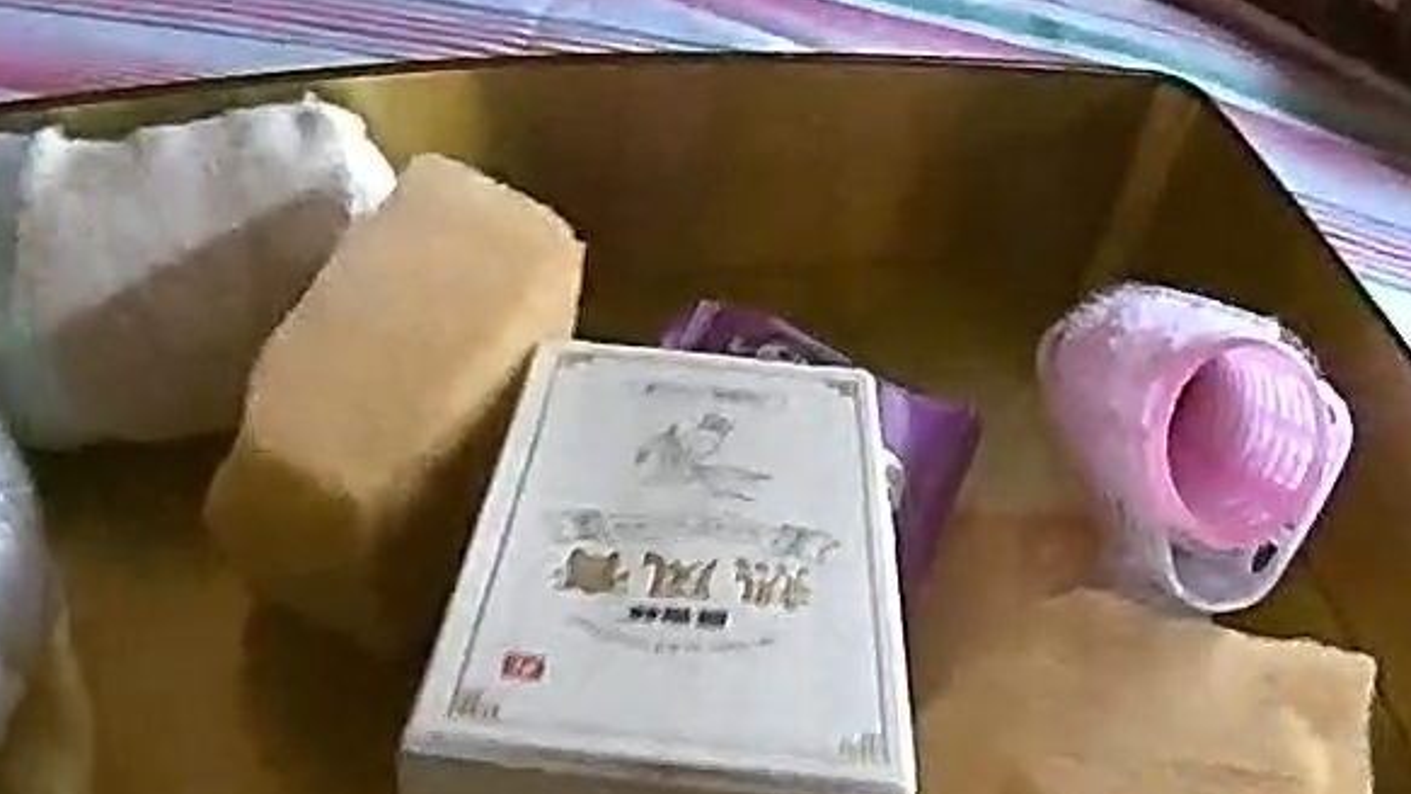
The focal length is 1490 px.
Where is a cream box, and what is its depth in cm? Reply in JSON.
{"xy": [666, 674], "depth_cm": 15.7}
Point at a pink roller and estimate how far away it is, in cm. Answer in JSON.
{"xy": [1199, 432], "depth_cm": 21.8}
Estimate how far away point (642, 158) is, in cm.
29.2
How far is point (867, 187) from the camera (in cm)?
30.6
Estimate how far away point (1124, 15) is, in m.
0.427
